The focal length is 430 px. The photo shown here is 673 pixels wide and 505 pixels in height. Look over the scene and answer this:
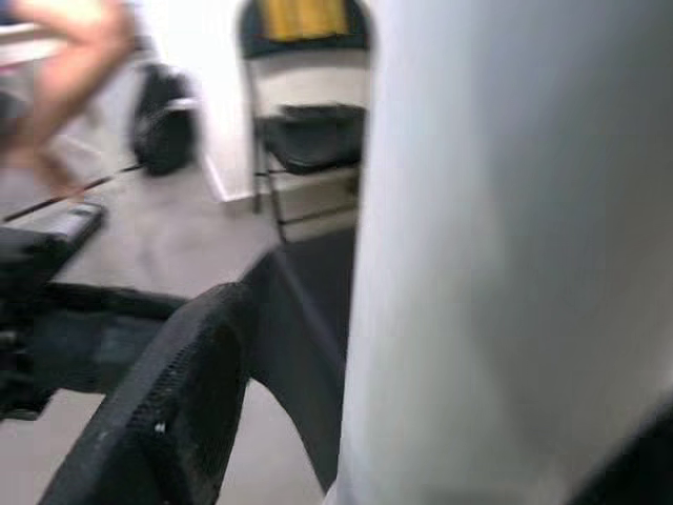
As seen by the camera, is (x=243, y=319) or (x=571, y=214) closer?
(x=571, y=214)

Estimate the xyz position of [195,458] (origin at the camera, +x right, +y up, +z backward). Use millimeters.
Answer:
(-22, -33, -67)

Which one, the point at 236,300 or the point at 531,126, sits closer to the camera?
the point at 531,126

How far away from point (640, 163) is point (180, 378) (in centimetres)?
7.2

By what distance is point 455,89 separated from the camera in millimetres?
63

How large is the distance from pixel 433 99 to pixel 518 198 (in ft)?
0.065

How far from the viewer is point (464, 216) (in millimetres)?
69

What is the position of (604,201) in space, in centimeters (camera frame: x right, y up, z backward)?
(3.8, 0.7, -6.0)

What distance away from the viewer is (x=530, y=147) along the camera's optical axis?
6.0 cm

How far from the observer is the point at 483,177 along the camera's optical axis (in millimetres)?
65

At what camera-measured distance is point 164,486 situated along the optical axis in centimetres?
6.4

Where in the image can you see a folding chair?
(306, 138)

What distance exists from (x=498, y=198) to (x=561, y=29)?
0.023 metres

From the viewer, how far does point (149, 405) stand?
0.197ft

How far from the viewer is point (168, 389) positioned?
0.063m

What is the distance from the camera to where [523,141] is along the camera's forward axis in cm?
6.0
